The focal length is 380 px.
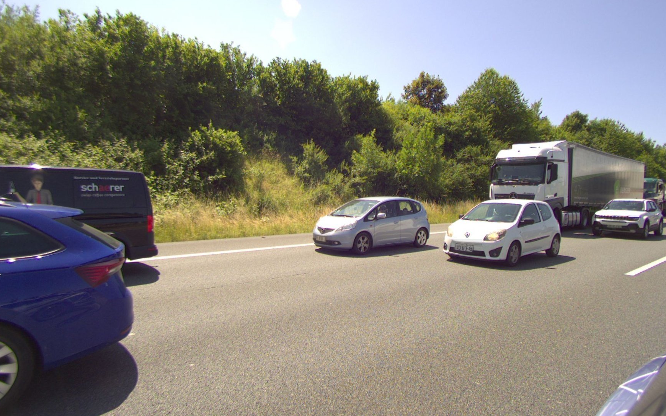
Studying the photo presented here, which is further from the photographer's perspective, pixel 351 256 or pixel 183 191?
pixel 183 191

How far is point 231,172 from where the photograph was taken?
2094 cm

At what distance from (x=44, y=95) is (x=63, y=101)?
1.19m

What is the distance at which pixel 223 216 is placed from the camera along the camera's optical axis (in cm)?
1614

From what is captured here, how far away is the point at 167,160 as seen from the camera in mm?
19460

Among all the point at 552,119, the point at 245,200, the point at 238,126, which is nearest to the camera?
the point at 245,200

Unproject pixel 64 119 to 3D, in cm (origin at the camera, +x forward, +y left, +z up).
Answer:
(1722, 1240, 392)

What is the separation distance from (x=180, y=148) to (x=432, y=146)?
55.9 feet

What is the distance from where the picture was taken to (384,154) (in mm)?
27522

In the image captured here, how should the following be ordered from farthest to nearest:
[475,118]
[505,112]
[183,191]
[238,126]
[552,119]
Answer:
[552,119] → [505,112] → [475,118] → [238,126] → [183,191]

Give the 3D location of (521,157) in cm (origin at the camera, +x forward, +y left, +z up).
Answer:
(1664, -819, 212)

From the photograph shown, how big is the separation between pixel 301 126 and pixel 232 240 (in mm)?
17587

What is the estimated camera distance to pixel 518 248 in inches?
339

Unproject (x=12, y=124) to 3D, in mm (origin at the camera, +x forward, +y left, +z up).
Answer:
(15879, 13667, 3422)

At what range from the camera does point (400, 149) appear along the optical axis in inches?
1200

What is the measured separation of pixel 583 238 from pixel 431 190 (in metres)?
13.1

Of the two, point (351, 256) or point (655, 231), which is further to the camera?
point (655, 231)

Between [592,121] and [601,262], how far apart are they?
7819cm

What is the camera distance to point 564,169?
1683 cm

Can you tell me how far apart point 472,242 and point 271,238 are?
6900 mm

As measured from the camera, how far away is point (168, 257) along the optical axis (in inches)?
348

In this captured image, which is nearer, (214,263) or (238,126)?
(214,263)

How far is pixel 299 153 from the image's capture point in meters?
27.3
